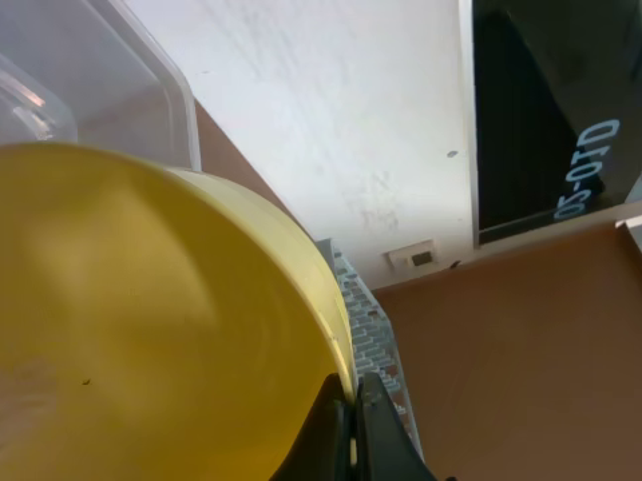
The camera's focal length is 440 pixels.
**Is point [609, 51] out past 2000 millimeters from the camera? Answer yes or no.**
No.

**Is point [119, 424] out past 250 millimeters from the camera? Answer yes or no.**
No.

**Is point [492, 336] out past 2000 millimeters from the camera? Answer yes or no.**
No.

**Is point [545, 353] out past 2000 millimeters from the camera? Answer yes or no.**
No.

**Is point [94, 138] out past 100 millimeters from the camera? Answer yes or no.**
Yes.

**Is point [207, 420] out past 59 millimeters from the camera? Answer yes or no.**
Yes.

